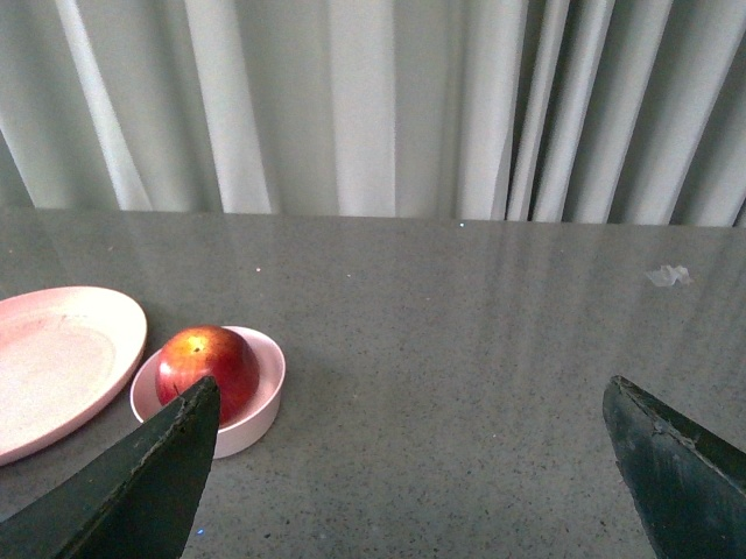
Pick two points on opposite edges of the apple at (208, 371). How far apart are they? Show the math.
Real span ≈ 7.7 cm
Opposite edges: (160, 354), (257, 388)
Span in the image = sqrt((257 - 160)^2 + (388 - 354)^2) = 103 px
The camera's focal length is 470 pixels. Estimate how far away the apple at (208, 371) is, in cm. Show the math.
Distance = focal length * real span / span in the image = 470 * 7.7 / 103 = 35.1 cm
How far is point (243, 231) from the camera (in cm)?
68.5
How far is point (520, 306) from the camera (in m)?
0.52
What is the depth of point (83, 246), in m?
0.64
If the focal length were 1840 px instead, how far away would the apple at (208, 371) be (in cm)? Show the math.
Distance = focal length * real span / span in the image = 1840 * 7.7 / 103 = 137.6 cm
